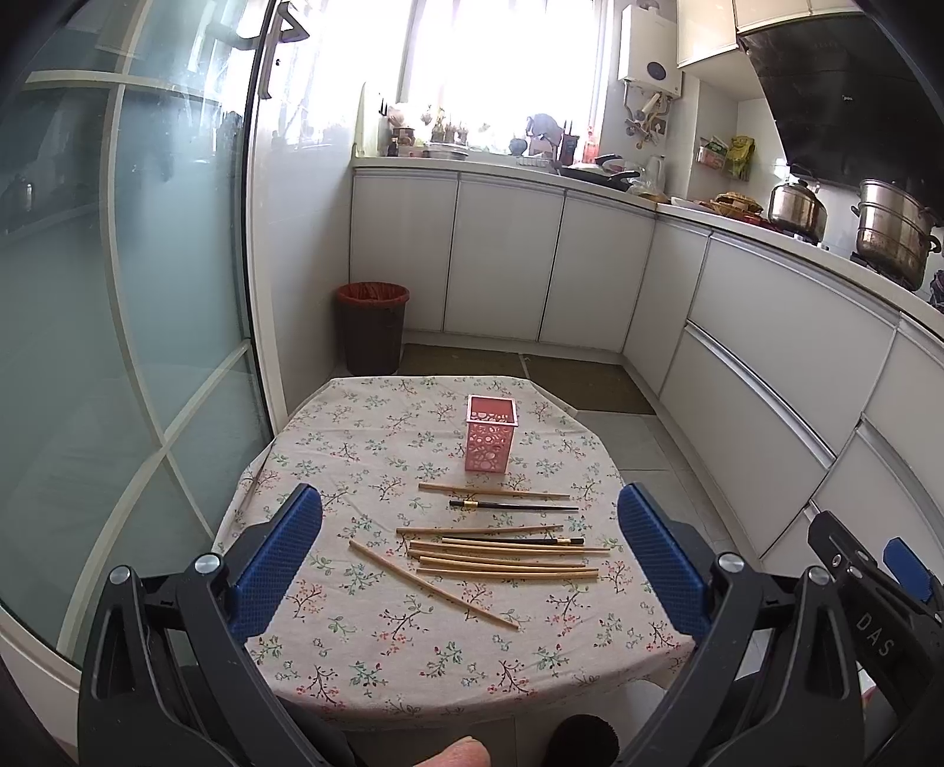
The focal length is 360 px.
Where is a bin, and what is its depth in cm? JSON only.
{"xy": [371, 310], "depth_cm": 114.3}
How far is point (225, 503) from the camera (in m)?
0.417
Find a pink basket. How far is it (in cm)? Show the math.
Pixel: (489, 448)
Edge pixels: (488, 471), (493, 398)
Size in the image = √((493 − 488)² + (471 − 398)²) = 73 px
Physical size ≈ 12.2 cm
Distance = focal length × physical size ÷ size in the image = 360 × 12.2 ÷ 73 = 60.2 cm
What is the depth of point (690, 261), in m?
1.041
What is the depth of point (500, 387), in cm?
80.3
